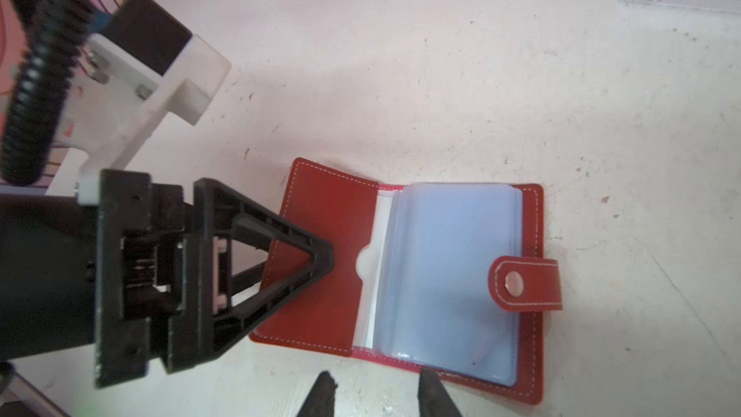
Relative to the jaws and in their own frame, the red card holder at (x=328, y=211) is 3 cm left, 1 cm up and 11 cm forward.
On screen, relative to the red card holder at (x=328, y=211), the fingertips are lower.
